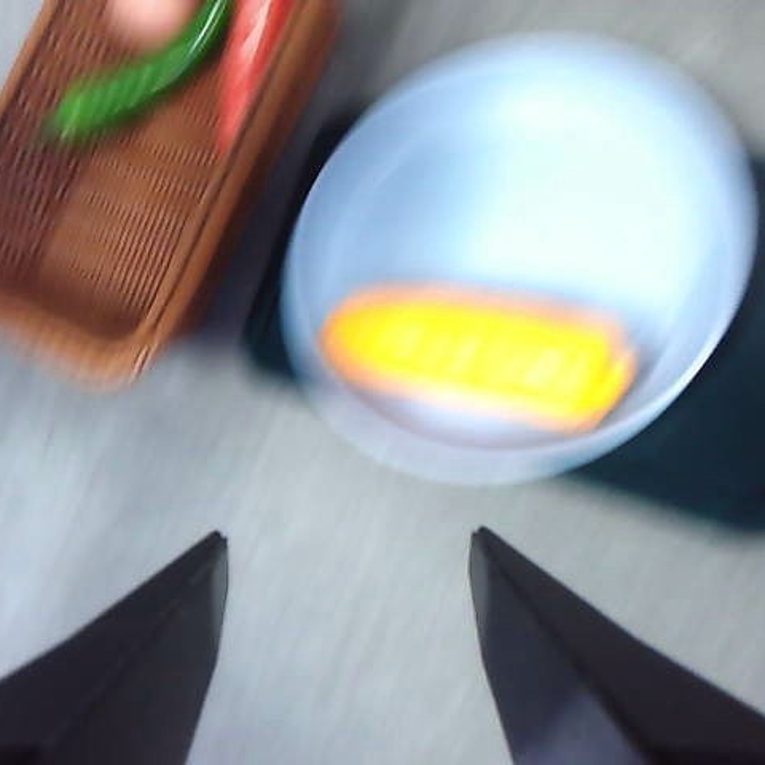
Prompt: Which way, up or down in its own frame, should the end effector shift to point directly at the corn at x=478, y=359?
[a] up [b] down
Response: [b] down

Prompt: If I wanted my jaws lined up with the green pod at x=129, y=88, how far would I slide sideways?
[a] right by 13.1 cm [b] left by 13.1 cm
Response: [b] left by 13.1 cm

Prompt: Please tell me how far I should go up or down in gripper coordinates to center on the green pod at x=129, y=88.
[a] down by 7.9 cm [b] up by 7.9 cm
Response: [b] up by 7.9 cm

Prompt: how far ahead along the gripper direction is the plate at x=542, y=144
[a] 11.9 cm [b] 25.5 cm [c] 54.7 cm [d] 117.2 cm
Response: [b] 25.5 cm

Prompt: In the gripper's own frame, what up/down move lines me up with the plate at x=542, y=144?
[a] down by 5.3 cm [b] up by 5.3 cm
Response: [b] up by 5.3 cm

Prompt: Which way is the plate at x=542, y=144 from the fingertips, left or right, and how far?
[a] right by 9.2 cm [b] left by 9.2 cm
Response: [a] right by 9.2 cm

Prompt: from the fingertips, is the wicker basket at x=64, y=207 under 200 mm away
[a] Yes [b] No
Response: [b] No

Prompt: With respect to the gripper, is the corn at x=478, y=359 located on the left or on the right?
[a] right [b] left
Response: [a] right

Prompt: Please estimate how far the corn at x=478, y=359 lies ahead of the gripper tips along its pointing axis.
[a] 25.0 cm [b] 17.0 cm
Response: [b] 17.0 cm

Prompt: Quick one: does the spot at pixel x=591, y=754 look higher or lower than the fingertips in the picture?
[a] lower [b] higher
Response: [a] lower

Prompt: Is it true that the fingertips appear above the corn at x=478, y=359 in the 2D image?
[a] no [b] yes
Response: [a] no

